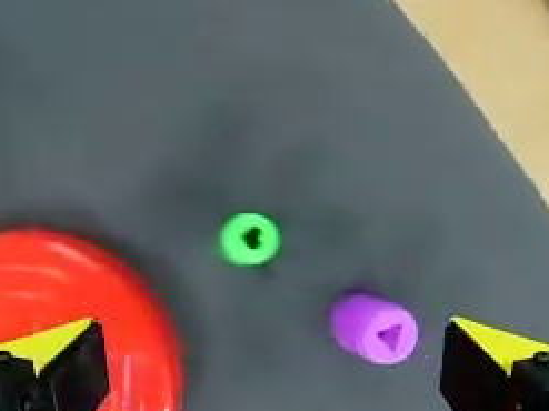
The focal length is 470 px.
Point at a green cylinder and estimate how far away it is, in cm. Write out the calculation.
Pixel: (252, 236)
Opposite edges: (218, 238), (281, 238)
Apparent size = 281 − 218 = 63 px
Physical size ≈ 3.0 cm
Distance = focal length × physical size ÷ apparent size = 470 × 3.0 ÷ 63 = 22.4 cm
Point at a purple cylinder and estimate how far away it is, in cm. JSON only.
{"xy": [374, 325], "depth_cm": 22.3}
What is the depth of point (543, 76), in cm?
122.8
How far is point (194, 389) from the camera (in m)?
0.249
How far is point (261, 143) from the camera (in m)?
0.288
